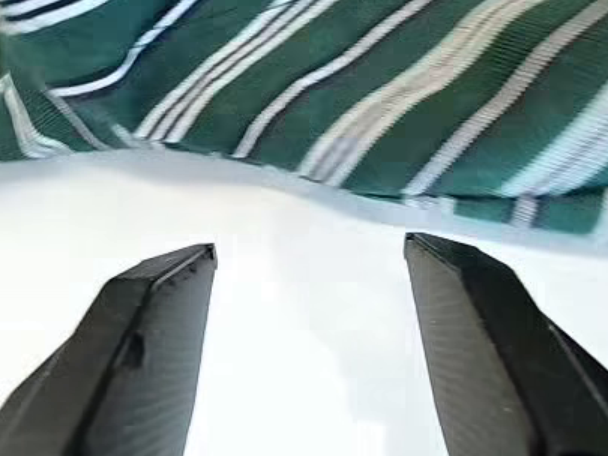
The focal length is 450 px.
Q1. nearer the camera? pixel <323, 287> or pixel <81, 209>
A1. Pixel <323, 287>

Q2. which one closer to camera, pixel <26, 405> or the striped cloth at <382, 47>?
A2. Pixel <26, 405>

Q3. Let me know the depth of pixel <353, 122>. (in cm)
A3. Approximately 13 cm

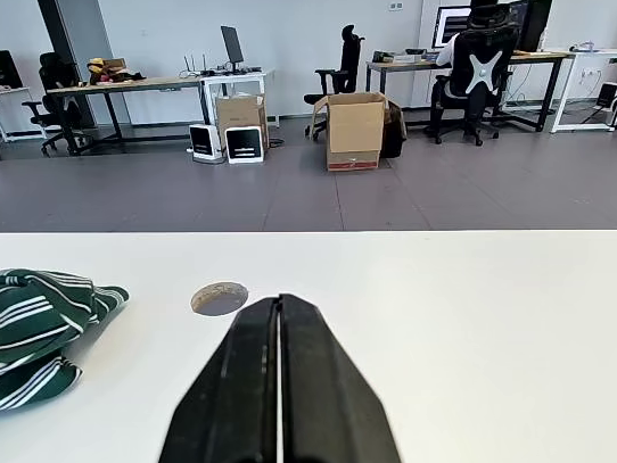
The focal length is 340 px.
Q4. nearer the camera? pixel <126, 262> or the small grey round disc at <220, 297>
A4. The small grey round disc at <220, 297>

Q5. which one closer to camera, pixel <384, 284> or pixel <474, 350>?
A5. Pixel <474, 350>

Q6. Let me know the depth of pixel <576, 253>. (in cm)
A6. Approximately 40 cm

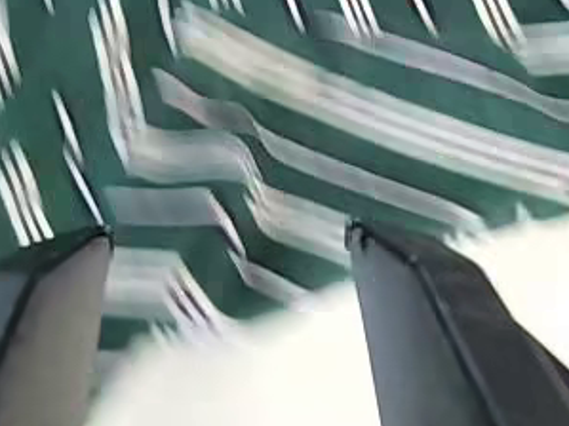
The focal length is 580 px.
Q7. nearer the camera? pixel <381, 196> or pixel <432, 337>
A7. Pixel <432, 337>

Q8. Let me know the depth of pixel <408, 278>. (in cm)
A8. Approximately 8 cm

